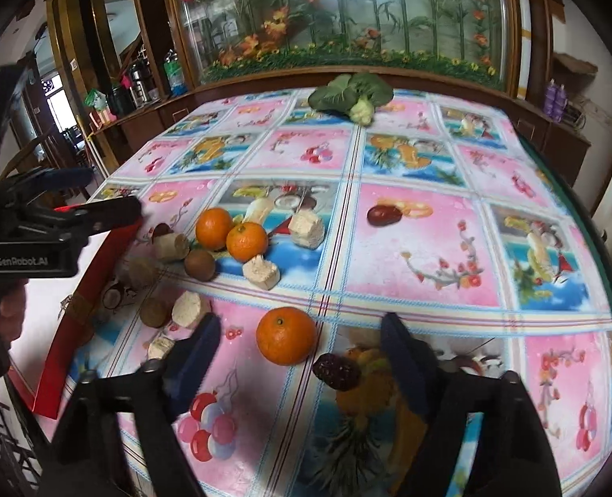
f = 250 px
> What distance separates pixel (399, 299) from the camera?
Roughly 15.6 centimeters.
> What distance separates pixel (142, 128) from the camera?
Roughly 120.0 centimeters.
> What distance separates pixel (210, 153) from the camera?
Roughly 34.3 centimeters.
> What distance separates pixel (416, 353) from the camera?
Roughly 7.7 centimeters.
